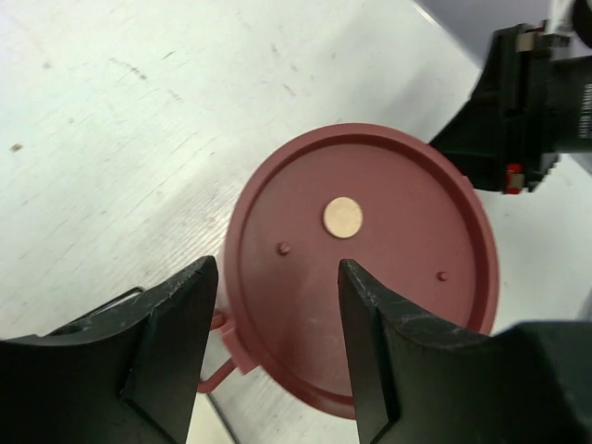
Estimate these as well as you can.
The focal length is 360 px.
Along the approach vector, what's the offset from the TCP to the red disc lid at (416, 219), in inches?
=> 1.7
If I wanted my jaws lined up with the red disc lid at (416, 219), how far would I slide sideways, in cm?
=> right 7.3
